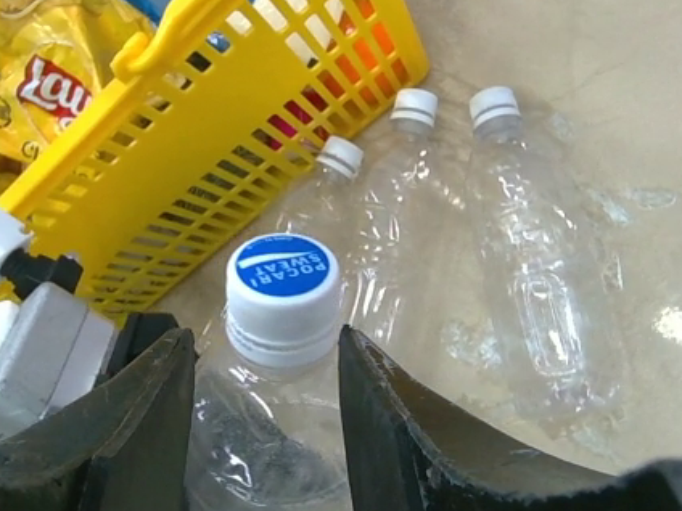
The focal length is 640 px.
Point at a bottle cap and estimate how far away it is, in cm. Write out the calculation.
Pixel: (414, 111)
Opposite edges: (394, 107), (435, 114)
Span in pixels = sqrt((435 - 394)^2 + (114 - 107)^2) = 42 px
Real span: about 2.9 cm
Depth = focal length * real span / span in pixels = 640 * 2.9 / 42 = 44.2 cm
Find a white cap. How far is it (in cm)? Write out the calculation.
Pixel: (282, 323)
Opposite edges: (283, 235), (283, 367)
Span in pixels = 367 - 235 = 132 px
Real span: about 3.5 cm
Depth = focal length * real span / span in pixels = 640 * 3.5 / 132 = 17.0 cm
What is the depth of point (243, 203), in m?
0.508
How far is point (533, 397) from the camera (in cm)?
40.7
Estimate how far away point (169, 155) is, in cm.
40.5
